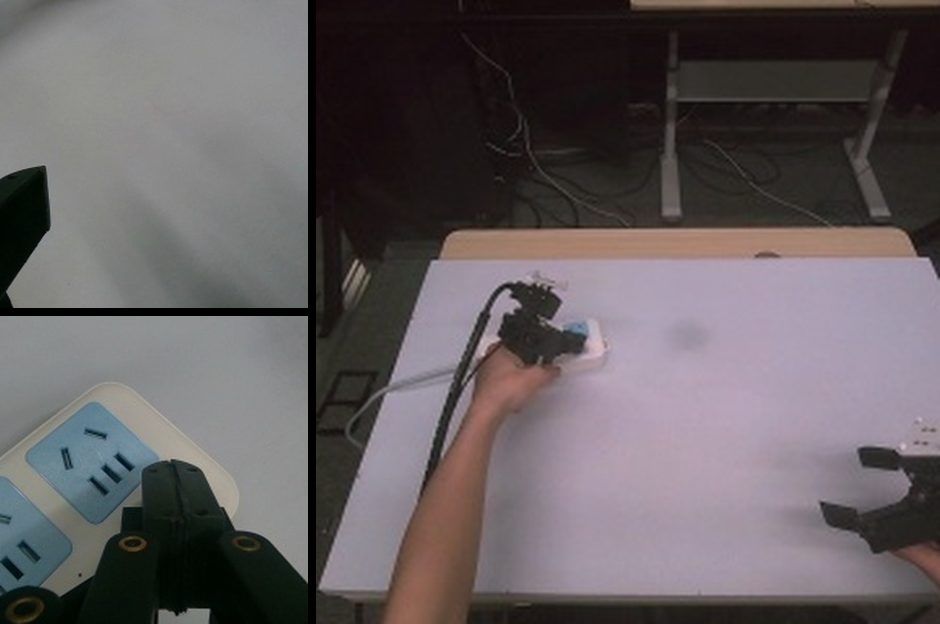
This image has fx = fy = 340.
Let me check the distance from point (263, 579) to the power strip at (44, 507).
roughly 6.9 cm
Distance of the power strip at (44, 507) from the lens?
roughly 10.3 cm
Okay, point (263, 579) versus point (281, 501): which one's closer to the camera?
point (263, 579)
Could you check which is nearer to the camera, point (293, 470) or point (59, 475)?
point (59, 475)
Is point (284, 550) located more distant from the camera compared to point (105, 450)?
yes
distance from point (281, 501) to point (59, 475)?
roughly 10.4 cm
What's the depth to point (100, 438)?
roughly 11.7 cm
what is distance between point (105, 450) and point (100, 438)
roughly 0.5 cm
